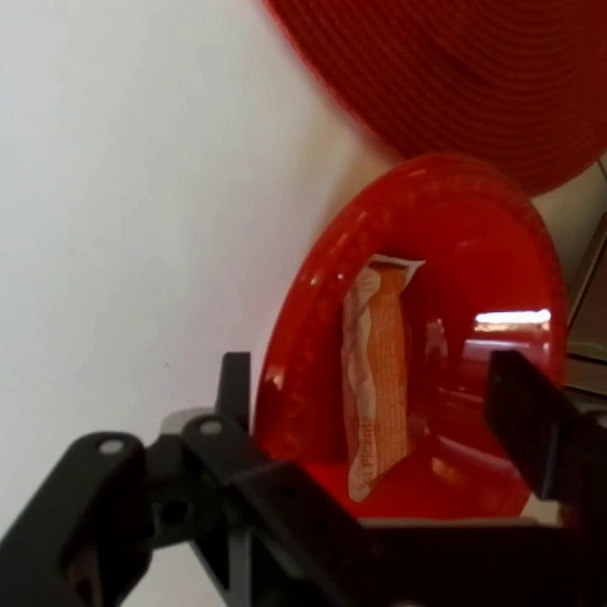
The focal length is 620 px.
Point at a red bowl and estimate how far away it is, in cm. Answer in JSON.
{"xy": [442, 213], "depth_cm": 18.6}
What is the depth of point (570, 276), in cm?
31.0
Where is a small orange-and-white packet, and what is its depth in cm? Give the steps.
Position in the image: (374, 327)
Endpoints: (367, 495), (385, 256)
Apparent size = √((385 - 367)² + (495 - 256)²) = 240 px
Real size ≈ 8.3 cm
Distance from the camera = focal length · real size / apparent size = 620 · 8.3 / 240 = 21.4 cm
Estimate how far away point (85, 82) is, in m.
0.15
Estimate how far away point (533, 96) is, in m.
0.27
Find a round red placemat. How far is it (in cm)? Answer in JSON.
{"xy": [505, 81], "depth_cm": 25.5}
